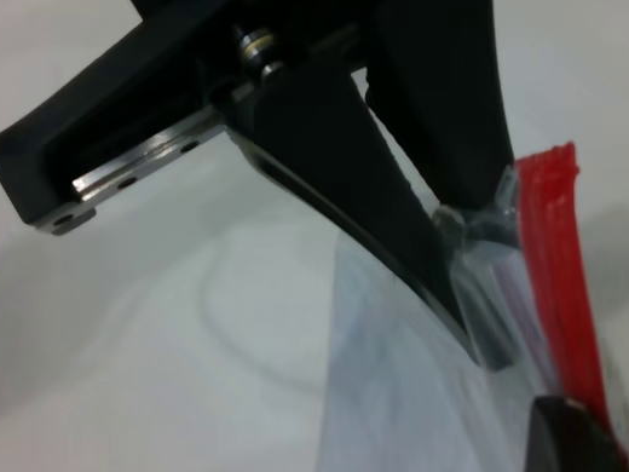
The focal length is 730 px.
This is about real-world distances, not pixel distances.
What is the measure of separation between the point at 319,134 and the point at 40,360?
347 mm

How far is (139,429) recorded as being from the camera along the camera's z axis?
0.387 meters

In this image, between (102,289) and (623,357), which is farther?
(102,289)

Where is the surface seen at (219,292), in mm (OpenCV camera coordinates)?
(-52, 31, 406)

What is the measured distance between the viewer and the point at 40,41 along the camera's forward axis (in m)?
0.577

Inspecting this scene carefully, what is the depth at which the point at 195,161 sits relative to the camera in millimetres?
459

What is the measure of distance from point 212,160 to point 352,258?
124 mm

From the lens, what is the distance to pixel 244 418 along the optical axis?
1.200 feet

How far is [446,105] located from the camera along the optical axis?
0.149 m

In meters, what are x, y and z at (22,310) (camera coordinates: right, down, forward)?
(-0.179, 0.046, 0.457)

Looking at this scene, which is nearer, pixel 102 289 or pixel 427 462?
pixel 427 462

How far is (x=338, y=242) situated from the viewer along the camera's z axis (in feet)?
1.283

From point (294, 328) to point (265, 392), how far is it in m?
0.035

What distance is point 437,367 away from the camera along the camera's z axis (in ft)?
1.091

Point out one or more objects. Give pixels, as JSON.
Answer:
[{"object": "red zipper", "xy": [566, 301]}, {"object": "strip", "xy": [559, 265]}]

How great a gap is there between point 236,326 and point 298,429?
0.226ft

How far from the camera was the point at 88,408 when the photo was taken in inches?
15.95
